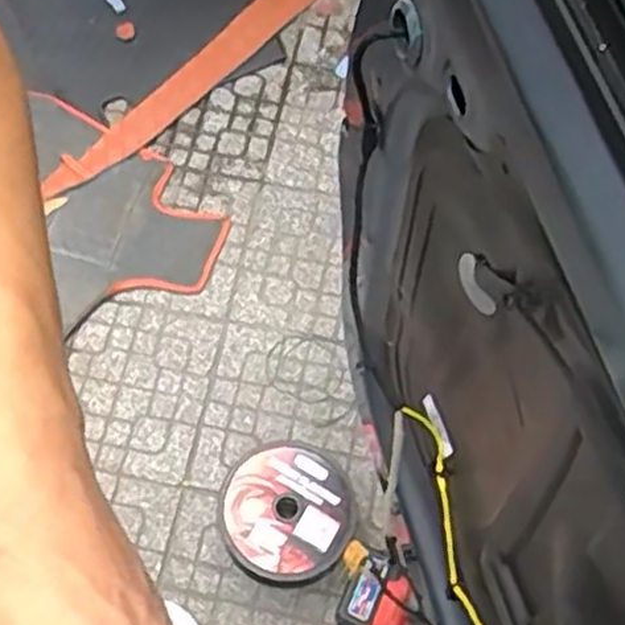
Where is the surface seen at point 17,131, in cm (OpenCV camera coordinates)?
(-13.3, -8.2, 38.0)

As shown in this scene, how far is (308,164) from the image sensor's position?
173.6cm

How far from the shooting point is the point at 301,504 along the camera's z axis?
1.339m

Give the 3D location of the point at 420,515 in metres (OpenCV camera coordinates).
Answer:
(0.110, 0.206, 0.888)

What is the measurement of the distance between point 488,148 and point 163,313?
1.108m

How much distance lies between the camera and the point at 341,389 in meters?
1.521

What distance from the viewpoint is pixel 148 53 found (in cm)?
184.7

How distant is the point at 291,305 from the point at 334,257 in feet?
0.457

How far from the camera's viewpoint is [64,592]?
0.869ft

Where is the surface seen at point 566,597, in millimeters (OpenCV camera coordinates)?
(185, 208, 648)

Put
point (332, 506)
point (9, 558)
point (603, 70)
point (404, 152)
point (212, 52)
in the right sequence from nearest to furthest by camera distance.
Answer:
point (9, 558)
point (603, 70)
point (404, 152)
point (332, 506)
point (212, 52)

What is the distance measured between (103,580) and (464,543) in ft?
1.972

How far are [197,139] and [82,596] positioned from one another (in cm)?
155.8

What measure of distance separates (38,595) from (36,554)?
0.041 feet

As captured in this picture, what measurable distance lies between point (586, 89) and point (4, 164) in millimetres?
272

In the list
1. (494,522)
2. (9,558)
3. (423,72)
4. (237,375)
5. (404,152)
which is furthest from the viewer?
(237,375)

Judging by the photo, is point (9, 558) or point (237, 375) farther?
point (237, 375)

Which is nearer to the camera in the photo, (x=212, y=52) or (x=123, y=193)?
(x=123, y=193)

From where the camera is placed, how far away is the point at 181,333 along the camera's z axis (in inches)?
61.18

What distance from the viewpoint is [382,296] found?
85.1 cm

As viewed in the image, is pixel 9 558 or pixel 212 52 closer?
pixel 9 558

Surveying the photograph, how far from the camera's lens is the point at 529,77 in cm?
44.1

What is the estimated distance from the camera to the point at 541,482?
0.712 m
